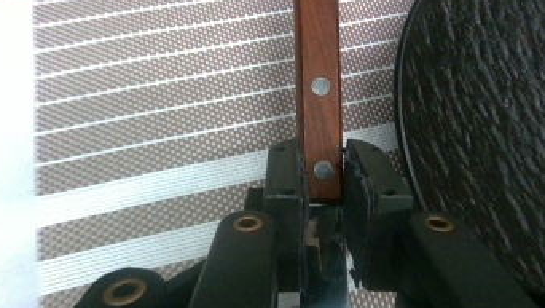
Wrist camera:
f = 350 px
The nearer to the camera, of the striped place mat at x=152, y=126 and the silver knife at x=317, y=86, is the silver knife.
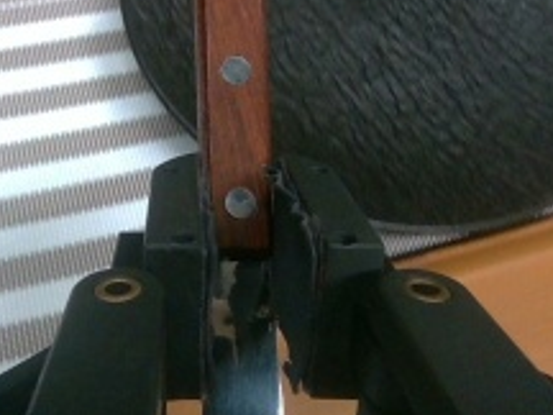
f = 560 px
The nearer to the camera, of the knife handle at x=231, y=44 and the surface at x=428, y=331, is the surface at x=428, y=331.
